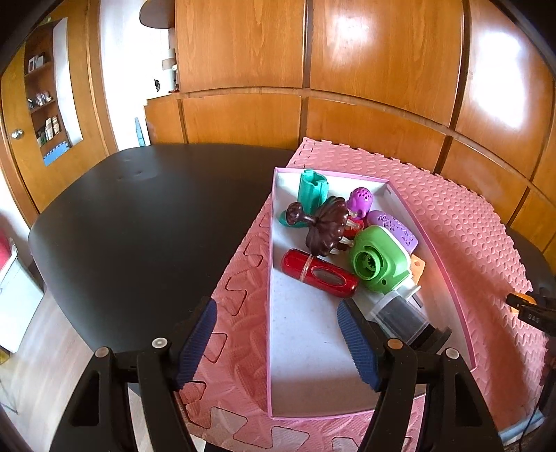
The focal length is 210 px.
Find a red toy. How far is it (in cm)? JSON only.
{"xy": [311, 270], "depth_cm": 18.2}
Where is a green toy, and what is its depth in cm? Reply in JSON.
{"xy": [379, 261], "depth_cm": 16.9}
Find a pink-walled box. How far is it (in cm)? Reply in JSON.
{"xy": [313, 380], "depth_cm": 13.7}
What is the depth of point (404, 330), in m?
0.13
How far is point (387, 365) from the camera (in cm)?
6.4
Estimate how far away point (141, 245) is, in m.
0.26
